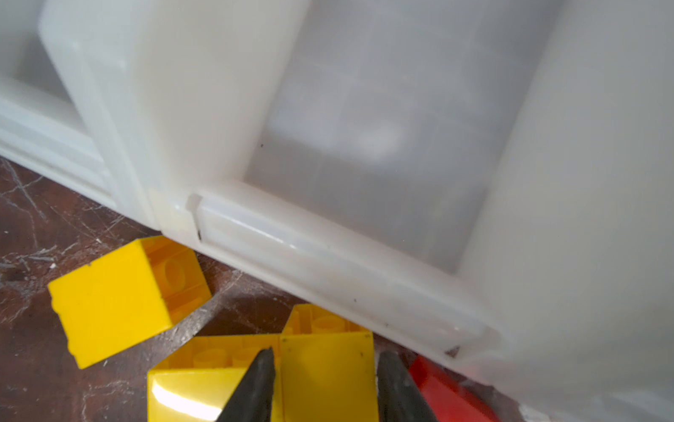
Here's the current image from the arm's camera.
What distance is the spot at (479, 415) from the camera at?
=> approximately 11.6 centimeters
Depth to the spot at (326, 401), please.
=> approximately 9.7 centimeters
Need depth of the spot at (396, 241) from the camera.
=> approximately 12.6 centimeters
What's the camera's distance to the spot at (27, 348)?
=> approximately 13.4 centimeters
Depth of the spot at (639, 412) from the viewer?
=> approximately 8.6 centimeters
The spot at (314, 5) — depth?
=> approximately 12.3 centimeters
